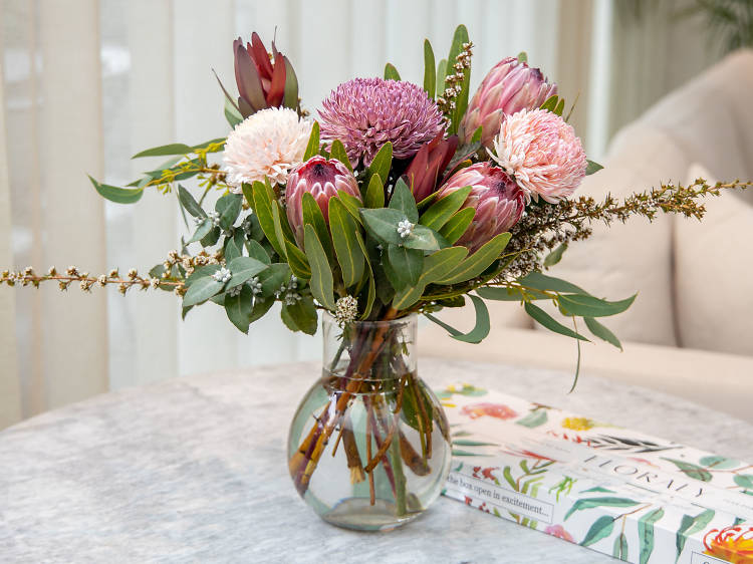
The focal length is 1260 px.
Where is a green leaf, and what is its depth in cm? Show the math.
Location: (345, 243)
Endpoints: (335, 198), (354, 283)
Size in pixels = √((354 − 335)² + (283 − 198)²) = 87 px
True size ≈ 7.4 cm
Depth = focal length × true size ÷ size in pixels = 1260 × 7.4 ÷ 87 = 107.2 cm
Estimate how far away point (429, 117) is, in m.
1.082
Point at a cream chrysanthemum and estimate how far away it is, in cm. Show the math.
Location: (265, 147)
Endpoints: (226, 177), (305, 119)
Size in pixels = √((305 − 226)² + (177 − 119)²) = 98 px
True size ≈ 8.4 cm
Depth = focal length × true size ÷ size in pixels = 1260 × 8.4 ÷ 98 = 108.0 cm
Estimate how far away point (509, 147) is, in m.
1.059
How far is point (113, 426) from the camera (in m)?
1.467
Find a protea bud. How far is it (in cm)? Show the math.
Location: (504, 97)
Endpoints: (458, 134), (538, 69)
Size in pixels = √((538 − 458)² + (134 − 69)²) = 103 px
True size ≈ 9.1 cm
Depth = focal length × true size ÷ size in pixels = 1260 × 9.1 ÷ 103 = 111.3 cm
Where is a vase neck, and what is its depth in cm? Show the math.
Location: (370, 348)
Endpoints: (324, 350), (415, 346)
Size in pixels = √((415 − 324)² + (350 − 346)²) = 91 px
True size ≈ 8.4 cm
Depth = focal length × true size ÷ size in pixels = 1260 × 8.4 ÷ 91 = 116.3 cm
